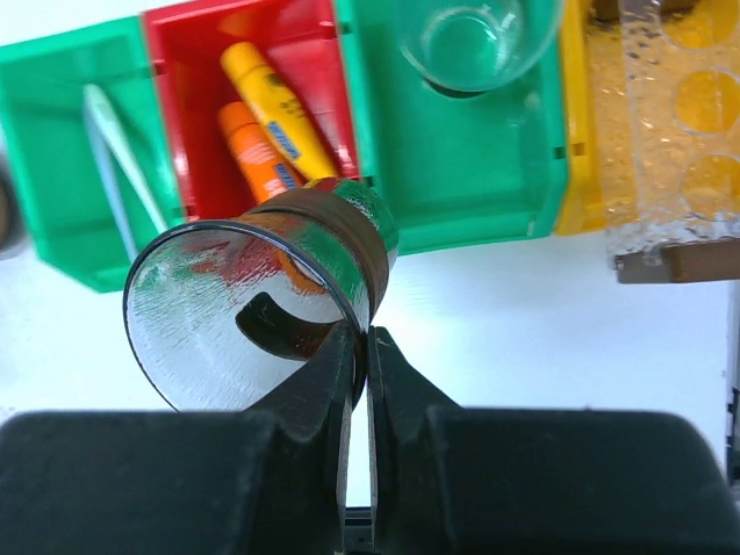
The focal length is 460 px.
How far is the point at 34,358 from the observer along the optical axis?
43.9 centimetres

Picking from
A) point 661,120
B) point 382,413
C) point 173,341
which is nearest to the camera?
point 382,413

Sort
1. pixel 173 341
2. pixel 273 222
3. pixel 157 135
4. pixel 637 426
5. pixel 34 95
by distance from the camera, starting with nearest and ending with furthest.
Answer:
pixel 637 426
pixel 273 222
pixel 173 341
pixel 34 95
pixel 157 135

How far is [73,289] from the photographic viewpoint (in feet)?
1.364

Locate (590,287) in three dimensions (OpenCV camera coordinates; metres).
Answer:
(0.171, 0.008, 0.354)

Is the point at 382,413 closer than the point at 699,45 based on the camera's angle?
Yes

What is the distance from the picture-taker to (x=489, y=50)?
0.315 meters

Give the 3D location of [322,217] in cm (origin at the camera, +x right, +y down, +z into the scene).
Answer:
(-1.6, -2.0, 15.3)

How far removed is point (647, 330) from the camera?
0.355m

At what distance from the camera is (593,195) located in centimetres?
28.7

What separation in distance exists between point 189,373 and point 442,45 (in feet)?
0.892

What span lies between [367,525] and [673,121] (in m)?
0.394

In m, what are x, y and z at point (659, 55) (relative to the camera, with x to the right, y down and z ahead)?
(0.151, -0.116, 0.236)

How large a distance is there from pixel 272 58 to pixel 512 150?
191 millimetres

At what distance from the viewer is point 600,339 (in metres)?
0.362

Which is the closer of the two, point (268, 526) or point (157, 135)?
point (268, 526)

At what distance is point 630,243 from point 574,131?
81 millimetres

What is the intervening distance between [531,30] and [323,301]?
18.8 centimetres

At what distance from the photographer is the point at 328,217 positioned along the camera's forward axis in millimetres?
155

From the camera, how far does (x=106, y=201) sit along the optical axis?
0.377 meters

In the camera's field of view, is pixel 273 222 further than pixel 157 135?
No

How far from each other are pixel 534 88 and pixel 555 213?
77 mm

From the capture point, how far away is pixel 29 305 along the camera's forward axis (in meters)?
0.426
